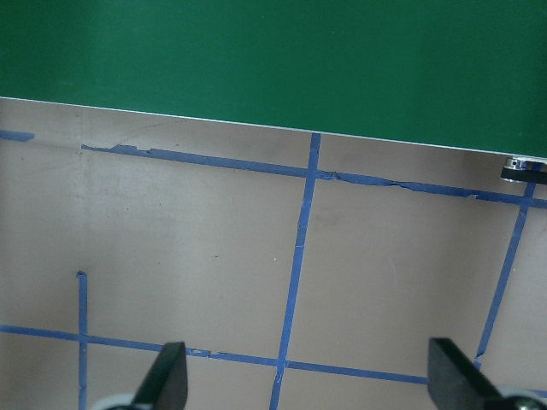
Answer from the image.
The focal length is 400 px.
[request] How far is the spot at pixel (79, 161) from me, looking through this camera? Round it. Use a full sentence.
[reply] The camera sees the spot at pixel (79, 161) at a depth of 43 centimetres.
[request] How far is the spot at pixel (209, 206) from me, looking through this camera? Round it. Use a full sentence.
[reply] In this image, the depth of the spot at pixel (209, 206) is roughly 44 centimetres.
[request] Range to the spot at pixel (17, 145)? Round it. Use a full sentence.
[reply] The camera is separated from the spot at pixel (17, 145) by 43 centimetres.
[request] The spot at pixel (79, 161) and the spot at pixel (404, 232): distance? Round it. Use a full sentence.
[reply] A string stretched from the spot at pixel (79, 161) to the spot at pixel (404, 232) would measure 37 centimetres.
[request] Check: the spot at pixel (244, 270) nearer than 91 centimetres to camera? (yes/no)
[reply] Yes.
[request] How far back from the lens is the spot at pixel (428, 270)? Round it. Use a full sentence.
[reply] In this image, the depth of the spot at pixel (428, 270) is roughly 46 centimetres.
[request] What's the 3D distance the spot at pixel (209, 206) to the spot at pixel (244, 270)? Round it. Use a full sentence.
[reply] Between the spot at pixel (209, 206) and the spot at pixel (244, 270), the distance is 8 centimetres.
